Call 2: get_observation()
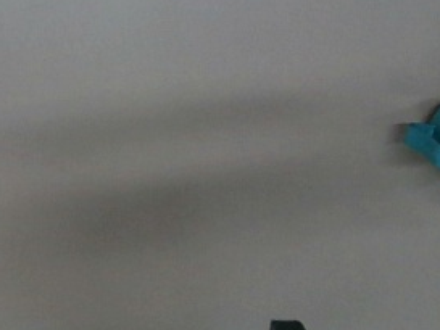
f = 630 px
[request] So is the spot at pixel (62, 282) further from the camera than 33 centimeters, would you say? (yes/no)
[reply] yes
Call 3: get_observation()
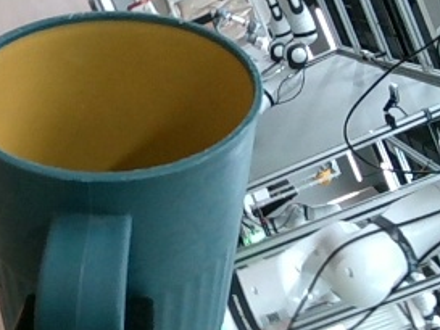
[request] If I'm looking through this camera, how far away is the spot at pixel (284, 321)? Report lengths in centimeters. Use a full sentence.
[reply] The distance between the lens and the spot at pixel (284, 321) is 124.1 centimeters.
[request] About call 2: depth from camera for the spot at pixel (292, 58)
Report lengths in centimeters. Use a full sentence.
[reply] Relative to the camera, the spot at pixel (292, 58) sits at a depth of 56.5 centimeters.
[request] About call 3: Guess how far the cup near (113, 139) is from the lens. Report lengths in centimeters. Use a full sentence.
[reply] The camera sees the cup near (113, 139) at a depth of 21.2 centimeters.
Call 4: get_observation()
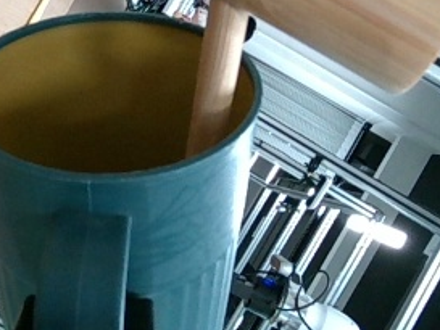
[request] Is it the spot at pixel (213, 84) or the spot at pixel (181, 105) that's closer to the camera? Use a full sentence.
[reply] Comparing the spot at pixel (213, 84) with the spot at pixel (181, 105), the nearer to the camera is the spot at pixel (213, 84).
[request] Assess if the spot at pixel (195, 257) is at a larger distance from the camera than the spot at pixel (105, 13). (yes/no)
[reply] no
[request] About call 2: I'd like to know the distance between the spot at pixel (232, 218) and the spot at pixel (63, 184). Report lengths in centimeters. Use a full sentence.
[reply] As the crow flies, the spot at pixel (232, 218) to the spot at pixel (63, 184) is 16.3 centimeters.
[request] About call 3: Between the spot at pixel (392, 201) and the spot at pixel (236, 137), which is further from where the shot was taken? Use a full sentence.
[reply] From the camera's viewpoint, the farther of the spot at pixel (236, 137) and the spot at pixel (392, 201) is the spot at pixel (392, 201).
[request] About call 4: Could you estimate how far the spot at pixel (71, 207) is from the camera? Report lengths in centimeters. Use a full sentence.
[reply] The spot at pixel (71, 207) appears at a camera distance of 13.6 centimeters.
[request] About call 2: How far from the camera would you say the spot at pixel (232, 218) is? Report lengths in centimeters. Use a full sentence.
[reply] From where the picture was taken, the spot at pixel (232, 218) is about 60.6 centimeters away.
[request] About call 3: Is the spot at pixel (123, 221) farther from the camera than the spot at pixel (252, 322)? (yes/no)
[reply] no
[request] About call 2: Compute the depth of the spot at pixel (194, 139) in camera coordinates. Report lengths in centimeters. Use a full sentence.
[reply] Measured from the camera, the spot at pixel (194, 139) is 57.9 centimeters away.
